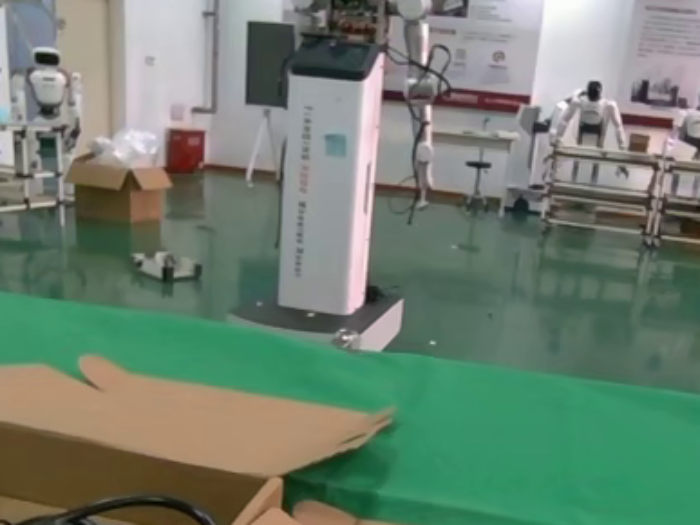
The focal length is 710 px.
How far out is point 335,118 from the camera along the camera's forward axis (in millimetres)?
2533

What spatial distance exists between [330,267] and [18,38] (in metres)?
4.263

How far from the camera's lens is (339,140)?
255.4cm

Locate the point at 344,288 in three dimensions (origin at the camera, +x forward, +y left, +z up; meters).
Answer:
(2.684, 0.016, -0.101)

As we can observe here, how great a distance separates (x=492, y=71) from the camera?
6.571 metres

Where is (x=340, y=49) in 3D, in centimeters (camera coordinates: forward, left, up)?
(258.0, 2.4, 73.8)

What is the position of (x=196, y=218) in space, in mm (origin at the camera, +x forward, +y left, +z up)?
(5661, 1158, 325)

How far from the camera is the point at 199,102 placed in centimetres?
742.0

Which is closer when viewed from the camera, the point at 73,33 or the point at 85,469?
the point at 85,469

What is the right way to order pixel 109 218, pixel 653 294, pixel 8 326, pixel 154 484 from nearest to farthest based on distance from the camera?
pixel 154 484, pixel 8 326, pixel 653 294, pixel 109 218

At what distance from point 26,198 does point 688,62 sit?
5.486 meters

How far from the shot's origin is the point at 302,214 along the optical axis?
2.661 meters

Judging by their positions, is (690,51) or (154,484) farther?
(690,51)

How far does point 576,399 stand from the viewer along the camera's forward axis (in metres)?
0.700

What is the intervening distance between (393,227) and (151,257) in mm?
2120

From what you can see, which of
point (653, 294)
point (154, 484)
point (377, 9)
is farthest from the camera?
point (653, 294)

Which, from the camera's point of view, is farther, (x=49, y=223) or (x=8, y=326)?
(x=49, y=223)

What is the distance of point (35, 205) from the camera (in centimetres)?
542.7

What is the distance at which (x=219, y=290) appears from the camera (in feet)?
12.763

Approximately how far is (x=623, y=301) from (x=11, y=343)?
12.840 feet

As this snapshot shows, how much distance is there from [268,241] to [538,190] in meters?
2.652

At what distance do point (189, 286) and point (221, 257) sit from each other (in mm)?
655

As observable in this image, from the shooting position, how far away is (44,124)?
533.4 cm
